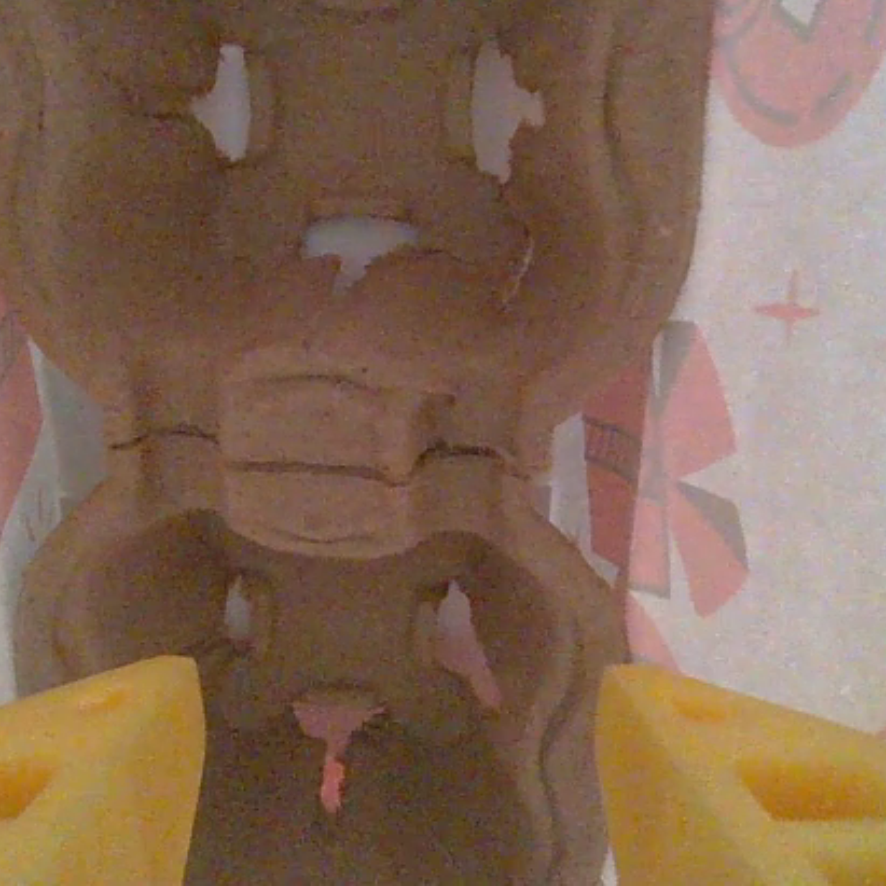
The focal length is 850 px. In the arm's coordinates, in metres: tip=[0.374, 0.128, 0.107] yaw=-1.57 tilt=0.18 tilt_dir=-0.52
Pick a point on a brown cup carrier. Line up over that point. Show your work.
Brown cup carrier: at (326, 449)
Going straight down, the gripper lands at: (376, 519)
Offset right in the image ≈ -0.008 m
Offset up in the image ≈ 0.013 m
Image right, in the arm's axes = (cos(yaw), sin(yaw)) = (cos(-1.57), sin(-1.57)) = (0.001, -1.000)
Image up, in the arm's axes = (-sin(yaw), cos(yaw)) = (1.000, 0.001)
Move = offset right × image right + offset up × image up = -0.008 × (0.001, -1.000) + 0.013 × (1.000, 0.001) = (0.013, 0.008) m
New position = tip + move = (0.374, 0.128) + (0.013, 0.008) = (0.387, 0.136) m
Length of the move = √(0.013² + 0.008²) = 0.015 m
Lined up before moving (within 0.02 m)? 0.015 < 0.02, so yes
